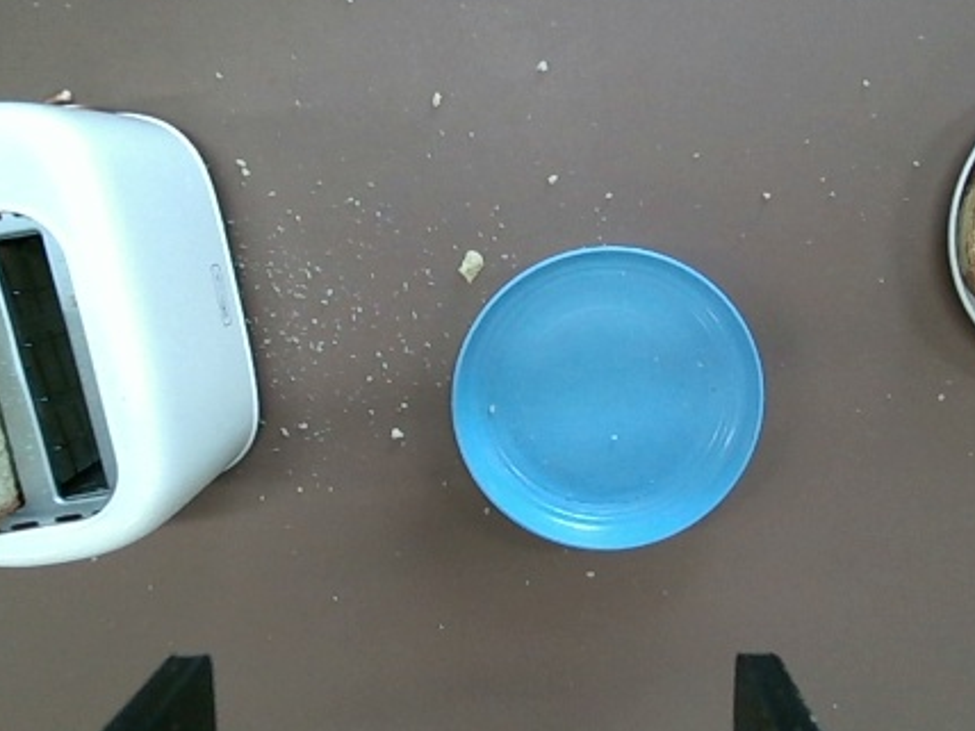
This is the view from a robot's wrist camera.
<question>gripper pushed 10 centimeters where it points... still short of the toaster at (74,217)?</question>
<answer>yes</answer>
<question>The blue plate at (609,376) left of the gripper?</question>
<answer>no</answer>
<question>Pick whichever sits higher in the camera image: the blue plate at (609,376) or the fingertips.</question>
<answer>the blue plate at (609,376)</answer>
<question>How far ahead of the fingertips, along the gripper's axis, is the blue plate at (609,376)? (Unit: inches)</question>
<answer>approximately 16.2 inches</answer>
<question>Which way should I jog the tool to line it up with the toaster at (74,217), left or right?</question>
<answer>left</answer>
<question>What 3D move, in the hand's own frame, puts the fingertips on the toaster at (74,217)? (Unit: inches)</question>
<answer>7.9 inches left / 3.8 inches up / 9.6 inches forward</answer>
